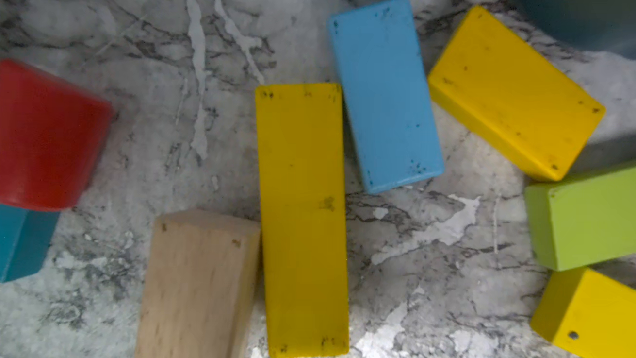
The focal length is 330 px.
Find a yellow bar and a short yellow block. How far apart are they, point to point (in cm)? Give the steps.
Yellow bar: at (300, 117), depth ≈ 10.7 cm
Short yellow block: at (494, 83), depth ≈ 10.9 cm
Gap in the image plane ≈ 6.6 cm
Depth gap = 10.9 − 10.7 = 0.2 cm
Straight-line distance = √(gap in the image plane² + depth gap²) = √(6.6² + 0.2²) = 6.6 cm
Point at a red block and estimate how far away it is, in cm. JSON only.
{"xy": [44, 123], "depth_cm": 9.4}
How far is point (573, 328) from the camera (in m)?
0.118
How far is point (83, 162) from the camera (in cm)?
10.6
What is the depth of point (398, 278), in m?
0.128
